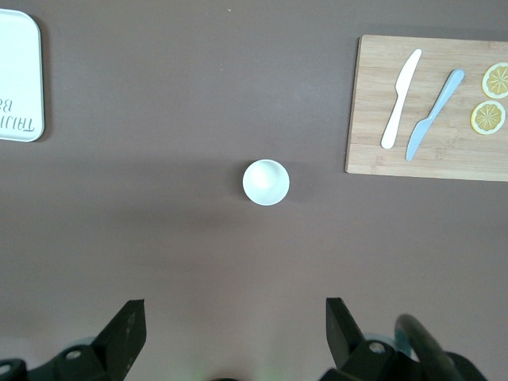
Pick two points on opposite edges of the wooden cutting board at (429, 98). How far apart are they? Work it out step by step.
Actual span: about 23.8 cm
Edge pixels: (426, 176), (433, 39)
Span in pixels = sqrt((433 - 426)^2 + (176 - 39)^2) = 137 px
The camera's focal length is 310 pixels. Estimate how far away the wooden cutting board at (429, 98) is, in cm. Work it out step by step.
Depth = focal length * actual span / span in pixels = 310 * 23.8 / 137 = 53.9 cm
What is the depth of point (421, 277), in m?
0.62
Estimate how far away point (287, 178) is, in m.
0.51
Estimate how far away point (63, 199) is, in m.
0.59
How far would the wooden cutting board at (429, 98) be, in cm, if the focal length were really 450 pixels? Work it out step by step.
Depth = focal length * actual span / span in pixels = 450 * 23.8 / 137 = 78.2 cm
